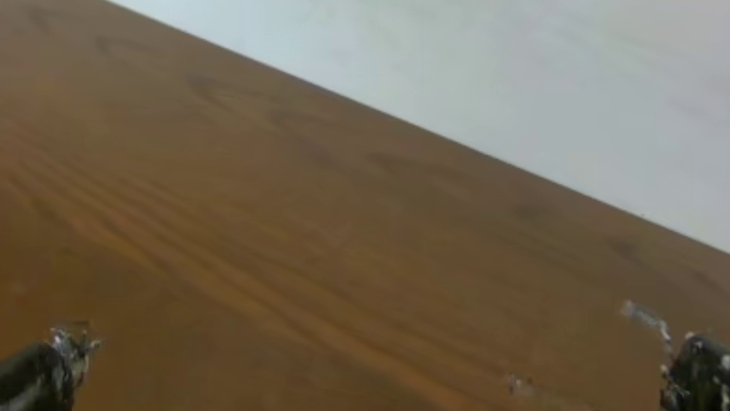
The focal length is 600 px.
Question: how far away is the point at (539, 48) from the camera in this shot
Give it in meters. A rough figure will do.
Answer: Estimated at 0.56 meters.

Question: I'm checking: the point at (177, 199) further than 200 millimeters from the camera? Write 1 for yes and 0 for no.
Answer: 1

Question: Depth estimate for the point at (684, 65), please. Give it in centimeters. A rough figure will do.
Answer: That's 53 centimeters.

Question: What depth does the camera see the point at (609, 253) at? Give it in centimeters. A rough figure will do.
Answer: The depth is 52 centimeters.

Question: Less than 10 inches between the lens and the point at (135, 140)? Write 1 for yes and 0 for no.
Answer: 0

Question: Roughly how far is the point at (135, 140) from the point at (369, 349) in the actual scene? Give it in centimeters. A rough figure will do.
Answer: Estimated: 25 centimeters.

